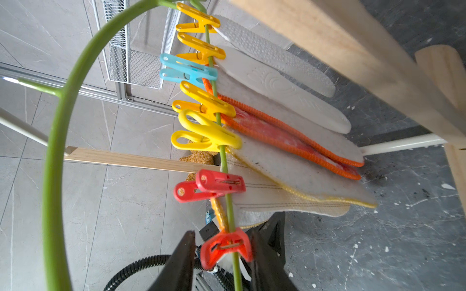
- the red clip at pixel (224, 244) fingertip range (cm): 1.0
